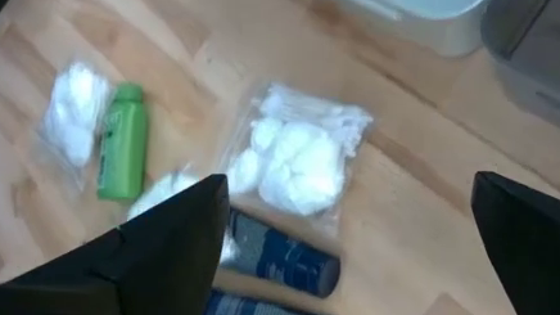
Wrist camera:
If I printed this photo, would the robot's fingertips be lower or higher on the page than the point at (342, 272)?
Higher.
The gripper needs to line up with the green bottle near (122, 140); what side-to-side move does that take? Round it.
Left: 17 centimeters.
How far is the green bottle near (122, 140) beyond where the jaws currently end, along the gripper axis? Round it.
Approx. 21 centimeters.
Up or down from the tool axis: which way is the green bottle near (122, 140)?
Down.
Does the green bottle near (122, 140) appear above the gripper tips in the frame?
Yes.
